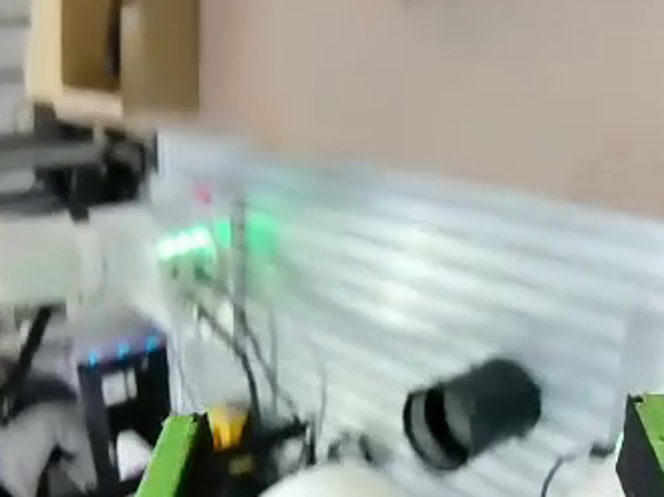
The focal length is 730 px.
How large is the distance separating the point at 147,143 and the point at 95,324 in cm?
67.8

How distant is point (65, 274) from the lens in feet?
2.958

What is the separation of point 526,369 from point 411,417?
0.114 m

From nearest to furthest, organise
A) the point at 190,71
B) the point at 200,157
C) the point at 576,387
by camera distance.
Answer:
the point at 576,387, the point at 190,71, the point at 200,157

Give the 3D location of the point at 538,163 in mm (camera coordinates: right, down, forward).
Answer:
(127, -52, 437)

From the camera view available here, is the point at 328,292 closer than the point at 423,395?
No

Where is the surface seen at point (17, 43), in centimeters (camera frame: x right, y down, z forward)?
(-149.6, -95.8, 315.6)

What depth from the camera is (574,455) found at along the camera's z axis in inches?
24.11

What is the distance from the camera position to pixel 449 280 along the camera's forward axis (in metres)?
0.705

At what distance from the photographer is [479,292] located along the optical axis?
68.0 centimetres

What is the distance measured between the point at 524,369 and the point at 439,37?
1.050 feet

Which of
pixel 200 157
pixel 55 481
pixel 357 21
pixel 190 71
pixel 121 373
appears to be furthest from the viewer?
pixel 55 481

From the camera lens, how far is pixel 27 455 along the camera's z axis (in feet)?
8.534

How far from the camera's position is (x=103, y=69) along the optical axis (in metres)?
0.843

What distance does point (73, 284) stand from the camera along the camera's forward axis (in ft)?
3.005

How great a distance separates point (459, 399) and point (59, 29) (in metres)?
0.612

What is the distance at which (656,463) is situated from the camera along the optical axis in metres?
0.110

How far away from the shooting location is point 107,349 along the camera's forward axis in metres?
2.591

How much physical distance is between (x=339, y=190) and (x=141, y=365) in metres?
1.744

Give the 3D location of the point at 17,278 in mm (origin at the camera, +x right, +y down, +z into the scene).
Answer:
(-381, 37, 831)

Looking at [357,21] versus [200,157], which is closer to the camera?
[357,21]

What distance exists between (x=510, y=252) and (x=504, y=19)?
261 millimetres

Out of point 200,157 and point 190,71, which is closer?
point 190,71
